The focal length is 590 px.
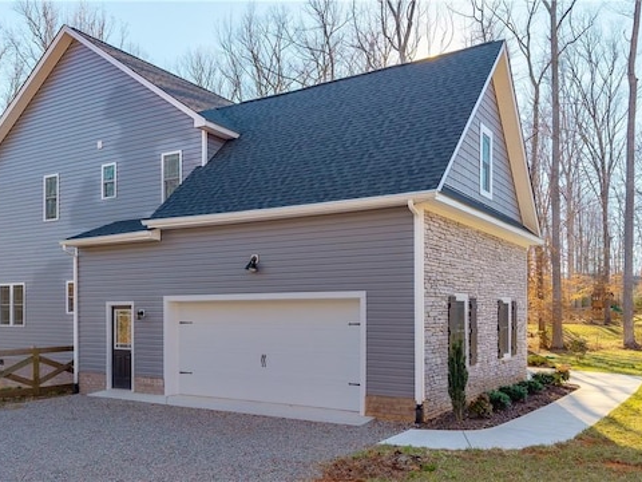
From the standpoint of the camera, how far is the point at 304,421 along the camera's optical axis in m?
9.47

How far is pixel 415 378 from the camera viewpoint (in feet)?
29.6

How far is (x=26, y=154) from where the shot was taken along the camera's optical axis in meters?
16.3

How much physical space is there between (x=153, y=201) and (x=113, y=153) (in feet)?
6.42

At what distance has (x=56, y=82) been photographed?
15.9m

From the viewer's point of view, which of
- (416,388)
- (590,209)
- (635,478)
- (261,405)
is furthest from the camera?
(590,209)

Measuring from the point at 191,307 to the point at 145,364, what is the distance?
1.64 metres

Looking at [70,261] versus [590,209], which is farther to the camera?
[590,209]

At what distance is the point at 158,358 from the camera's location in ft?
39.5

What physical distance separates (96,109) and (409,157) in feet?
29.6

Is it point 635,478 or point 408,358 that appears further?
point 408,358

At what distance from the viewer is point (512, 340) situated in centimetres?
1353

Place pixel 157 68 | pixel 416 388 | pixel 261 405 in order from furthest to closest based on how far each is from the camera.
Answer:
pixel 157 68 → pixel 261 405 → pixel 416 388

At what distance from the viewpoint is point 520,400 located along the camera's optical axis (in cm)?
1129

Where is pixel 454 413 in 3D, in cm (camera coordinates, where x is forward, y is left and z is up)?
(950, -213, -276)

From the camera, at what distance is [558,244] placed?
2302 centimetres

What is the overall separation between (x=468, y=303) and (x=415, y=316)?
7.90 ft

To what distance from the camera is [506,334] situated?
13019 millimetres

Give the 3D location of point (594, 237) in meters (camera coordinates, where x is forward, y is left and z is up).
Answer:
(43.83, -20.27, 0.25)

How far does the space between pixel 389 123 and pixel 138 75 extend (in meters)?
6.50

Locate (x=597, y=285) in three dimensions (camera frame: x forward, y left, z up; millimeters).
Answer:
(32149, -15011, -2436)

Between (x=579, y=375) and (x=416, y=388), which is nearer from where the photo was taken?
(x=416, y=388)

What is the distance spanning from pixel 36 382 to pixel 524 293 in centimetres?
1165
